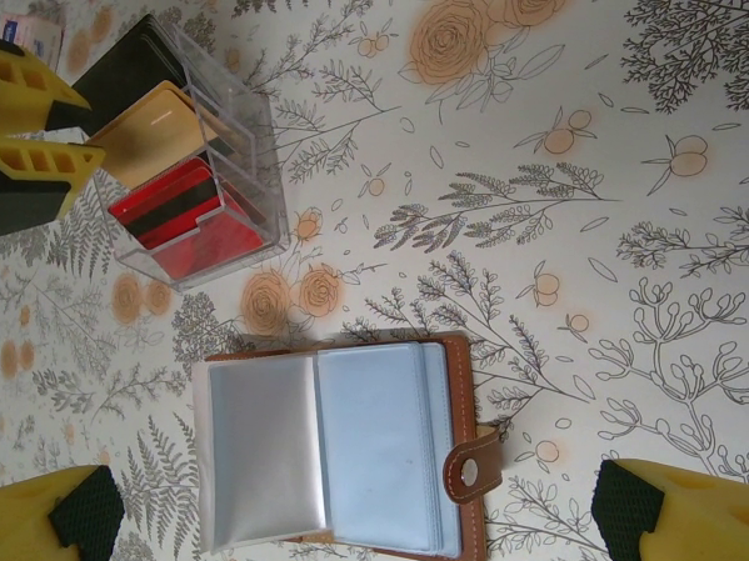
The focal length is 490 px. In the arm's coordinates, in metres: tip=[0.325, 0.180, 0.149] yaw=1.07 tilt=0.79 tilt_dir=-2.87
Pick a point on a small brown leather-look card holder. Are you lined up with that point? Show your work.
Small brown leather-look card holder: at (472, 465)
Going straight down, the gripper lands at: (540, 406)
Gap right in the picture ≈ -0.017 m
Gap up in the picture ≈ -0.019 m
Picture right, in the arm's axes = (cos(yaw), sin(yaw)) = (cos(1.07), sin(1.07)) = (0.480, 0.877)
Picture up, in the arm's axes = (-sin(yaw), cos(yaw)) = (-0.877, 0.480)
Move = gap right · picture right + gap up · picture up = -0.017 · (0.480, 0.877) + (-0.019) · (-0.877, 0.480) = (0.009, -0.024) m
Goal = tip + move = (0.325, 0.180) + (0.009, -0.024) = (0.334, 0.156) m
Length of the move = √(0.009² + (-0.024)²) = 0.026 m
Lined up (within 0.02 m)? 0.026 ≥ 0.02, so no
